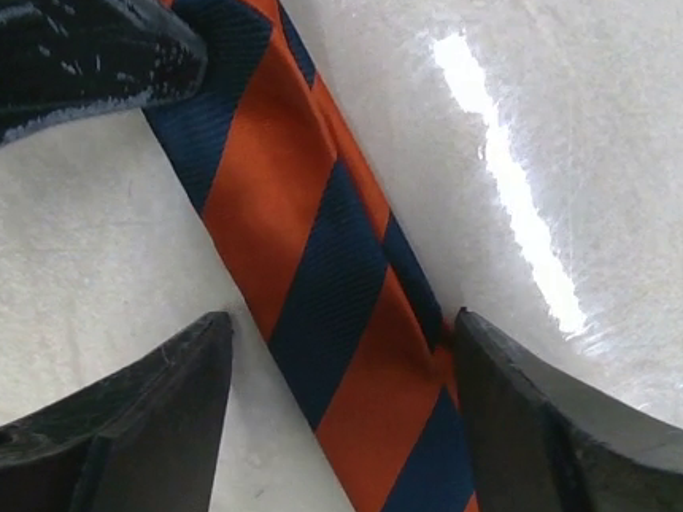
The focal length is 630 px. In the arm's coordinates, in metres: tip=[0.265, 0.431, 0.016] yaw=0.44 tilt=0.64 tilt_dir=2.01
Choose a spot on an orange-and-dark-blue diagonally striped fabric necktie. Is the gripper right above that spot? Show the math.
Orange-and-dark-blue diagonally striped fabric necktie: at (272, 167)
Where the gripper would land: (340, 325)
Error right in the picture ≈ -0.014 m
Error up in the picture ≈ 0.038 m
Picture right, in the arm's axes = (cos(yaw), sin(yaw)) = (cos(0.44), sin(0.44)) = (0.905, 0.426)
Picture up, in the arm's axes = (-sin(yaw), cos(yaw)) = (-0.426, 0.905)
Move = error right × picture right + error up × picture up = -0.014 × (0.905, 0.426) + 0.038 × (-0.426, 0.905) = (-0.029, 0.028) m
Goal = tip + move = (0.265, 0.431) + (-0.029, 0.028) = (0.236, 0.459) m
Length of the move = √((-0.029)² + 0.028²) = 0.040 m
Lined up (within 0.02 m)? 0.040 ≥ 0.02, so no
